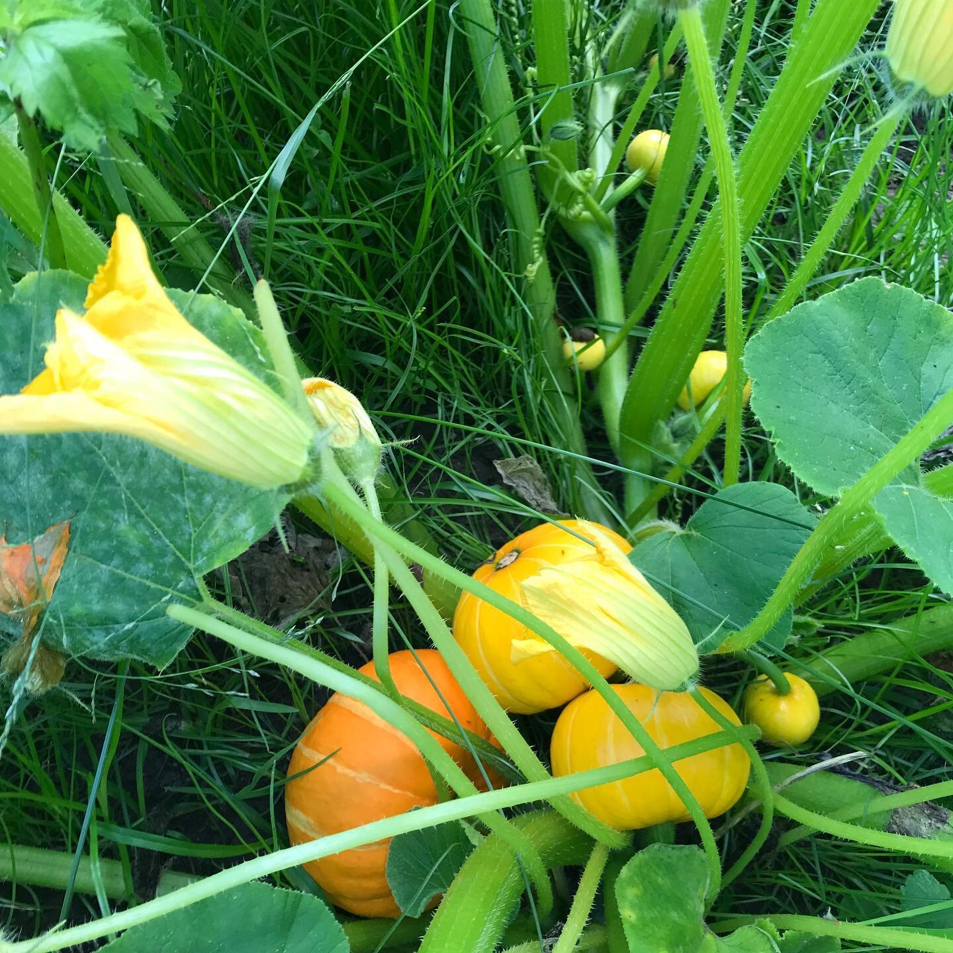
[request] Figure out the length of the orange pumpkin at (369,779).
[1] 6 cm
[2] 16 cm
[3] 10 cm
[4] 4 cm
[reply] [2]
[request] For a two-finger grasp, how wide is the round yellow fruit at (782,710)?
[1] 7 cm
[2] 4 cm
[reply] [2]
[request] How wide is the wilted yellow flower at (610,615) from the gripper's point of view?
[1] 4 cm
[2] 2 cm
[reply] [1]
[request] Tell me the width of the green leaf at (728,560) in the real world.
[1] 16 cm
[2] 9 cm
[reply] [2]
